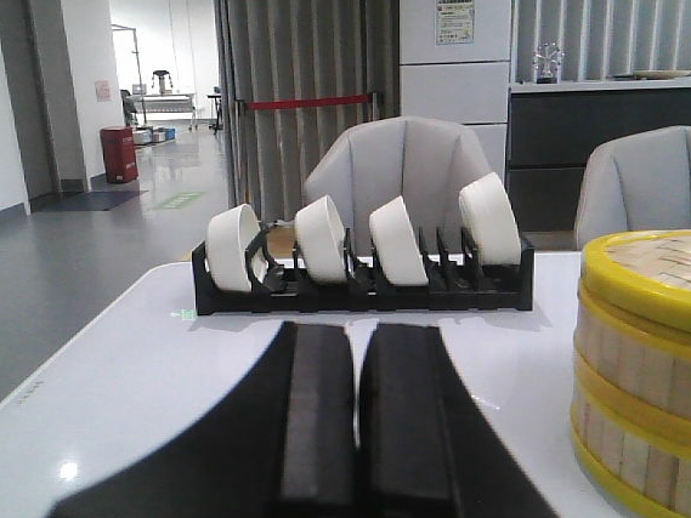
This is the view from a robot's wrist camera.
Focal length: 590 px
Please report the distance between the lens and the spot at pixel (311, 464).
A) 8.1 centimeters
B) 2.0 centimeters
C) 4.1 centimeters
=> A
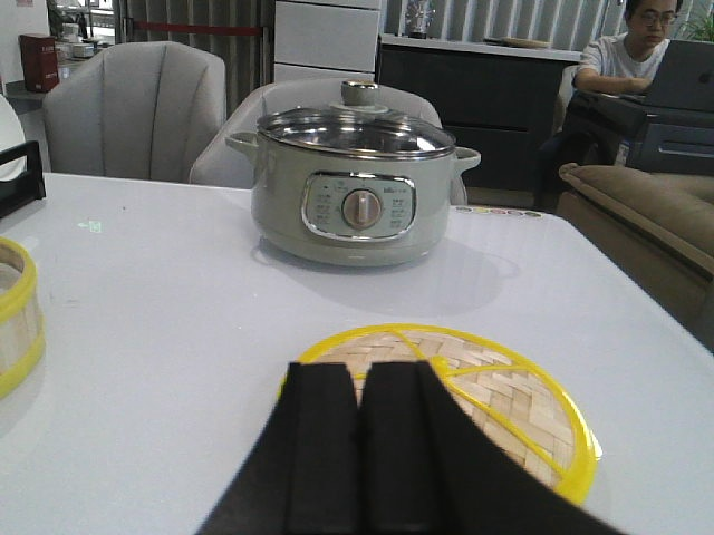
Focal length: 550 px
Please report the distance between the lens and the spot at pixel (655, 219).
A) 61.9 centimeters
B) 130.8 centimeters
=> B
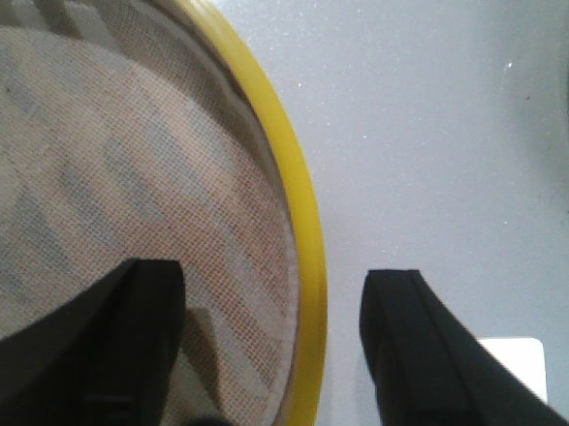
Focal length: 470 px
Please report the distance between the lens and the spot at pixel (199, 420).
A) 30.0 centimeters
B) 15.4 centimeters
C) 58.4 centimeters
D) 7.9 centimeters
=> B
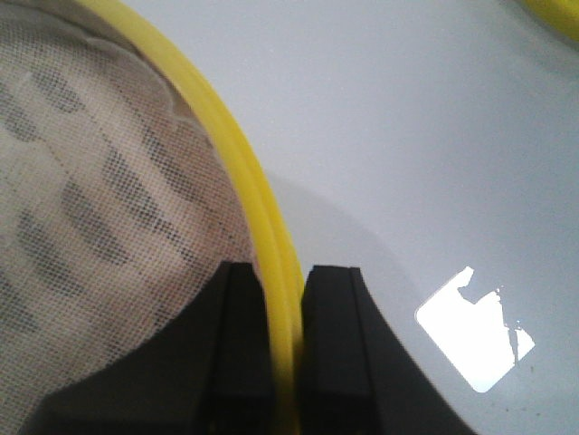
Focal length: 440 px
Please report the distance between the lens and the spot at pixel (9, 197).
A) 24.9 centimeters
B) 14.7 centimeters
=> B
